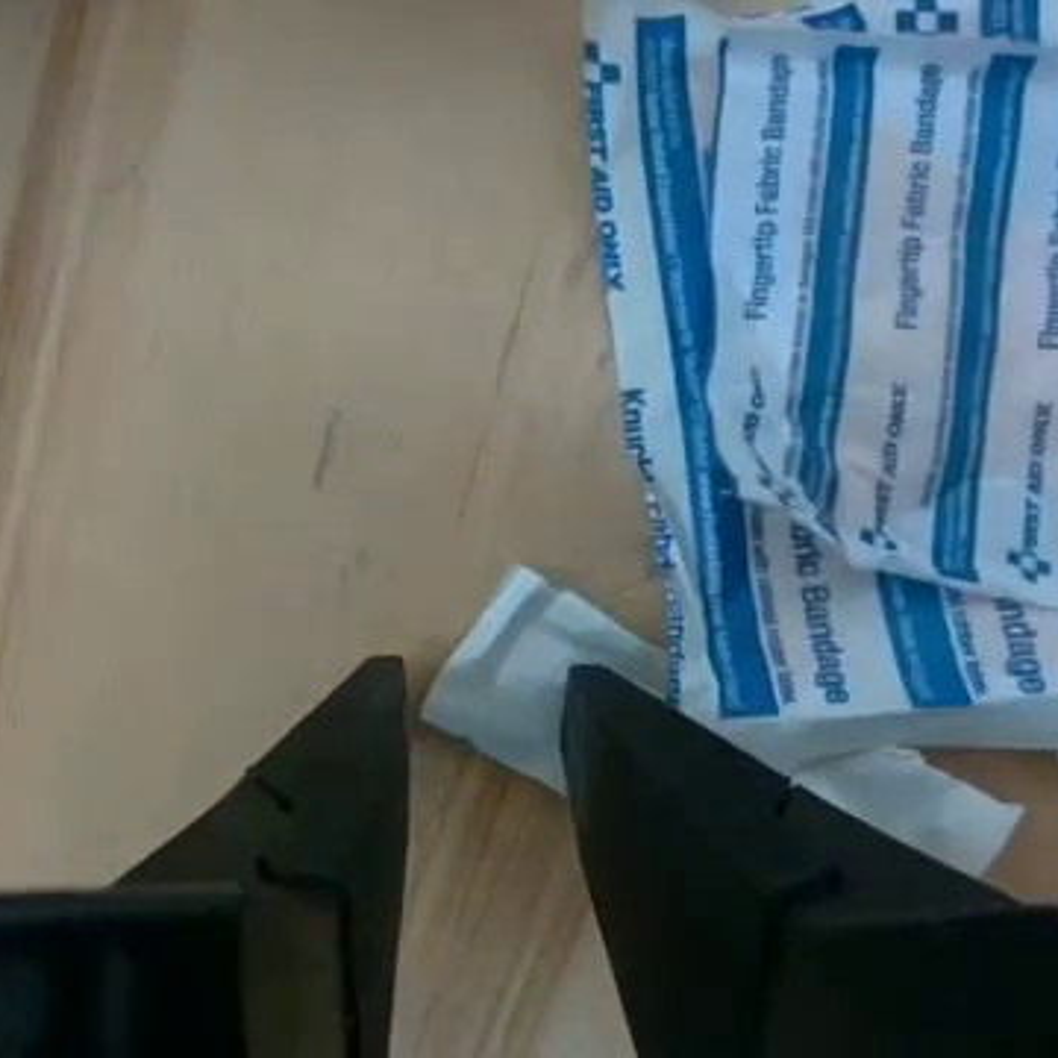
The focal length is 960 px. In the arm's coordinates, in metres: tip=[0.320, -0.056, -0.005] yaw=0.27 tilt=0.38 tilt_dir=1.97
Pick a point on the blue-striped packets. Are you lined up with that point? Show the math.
Blue-striped packets: pixel (962, 324)
Spot straight below the gripper: (498, 703)
Offset right in the image ≈ 0.045 m
Offset up in the image ≈ 0.039 m
Image right, in the arm's axes = (cos(yaw), sin(yaw)) = (cos(0.27), sin(0.27)) = (0.964, 0.267)
Image up, in the arm's axes = (-sin(yaw), cos(yaw)) = (-0.267, 0.964)
Move = offset right × image right + offset up × image up = 0.045 × (0.964, 0.267) + 0.039 × (-0.267, 0.964) = (0.033, 0.050) m
New position = tip + move = (0.320, -0.056) + (0.033, 0.050) = (0.353, -0.006) m
Distance to move = √(0.033² + 0.050²) = 0.060 m
Lined up (within 0.02 m)? 0.060 ≥ 0.02, so no
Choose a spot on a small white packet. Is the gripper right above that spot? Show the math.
Small white packet: pixel (492, 633)
Spot straight below the gripper: (498, 703)
Offset right in the image ≈ -0.001 m
Offset up in the image ≈ 0.009 m
Image right, in the arm's axes = (cos(yaw), sin(yaw)) = (cos(0.27), sin(0.27)) = (0.964, 0.267)
Image up, in the arm's axes = (-sin(yaw), cos(yaw)) = (-0.267, 0.964)
Move = offset right × image right + offset up × image up = -0.001 × (0.964, 0.267) + 0.009 × (-0.267, 0.964) = (-0.003, 0.008) m
New position = tip + move = (0.320, -0.056) + (-0.003, 0.008) = (0.317, -0.048) m
Distance to move = √((-0.003)² + 0.008²) = 0.009 m
Lined up (within 0.02 m)? 0.009 < 0.02, so yes
